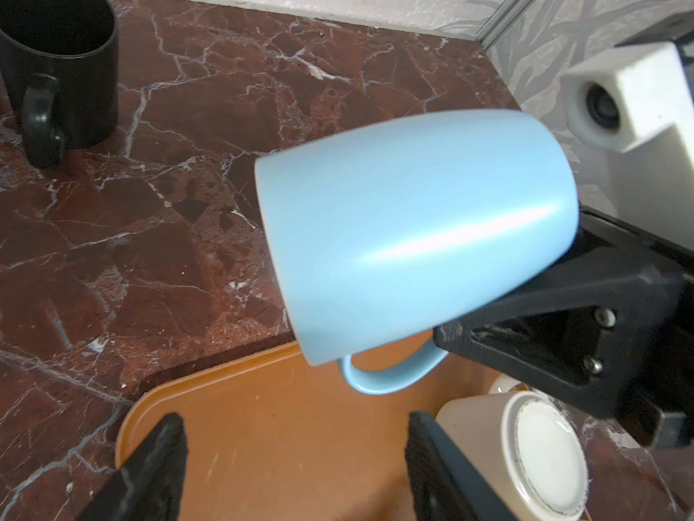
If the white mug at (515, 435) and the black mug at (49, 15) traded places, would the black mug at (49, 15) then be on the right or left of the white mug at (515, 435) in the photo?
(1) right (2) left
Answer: (1) right
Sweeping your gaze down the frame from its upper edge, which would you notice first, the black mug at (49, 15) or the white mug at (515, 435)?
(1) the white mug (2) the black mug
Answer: (2) the black mug
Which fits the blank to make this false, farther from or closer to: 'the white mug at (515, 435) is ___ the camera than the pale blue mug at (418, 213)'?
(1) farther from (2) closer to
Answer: (2) closer to
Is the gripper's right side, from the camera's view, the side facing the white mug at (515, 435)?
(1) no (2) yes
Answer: (2) yes
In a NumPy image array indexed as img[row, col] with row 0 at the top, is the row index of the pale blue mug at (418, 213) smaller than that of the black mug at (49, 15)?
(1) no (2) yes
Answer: (1) no
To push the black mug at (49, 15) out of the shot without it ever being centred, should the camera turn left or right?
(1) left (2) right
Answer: (2) right
